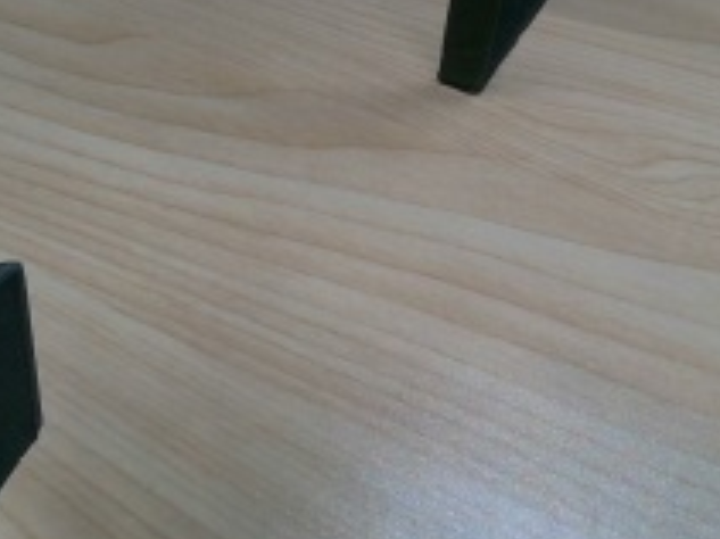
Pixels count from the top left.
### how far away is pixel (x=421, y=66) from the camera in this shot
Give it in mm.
222

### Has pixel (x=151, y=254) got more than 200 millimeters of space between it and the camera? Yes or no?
No

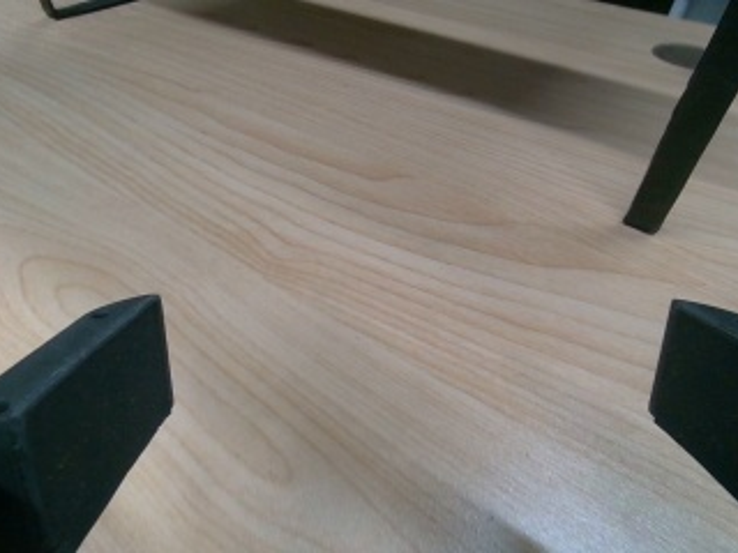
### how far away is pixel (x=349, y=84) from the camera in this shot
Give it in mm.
295

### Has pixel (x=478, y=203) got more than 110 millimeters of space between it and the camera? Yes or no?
Yes

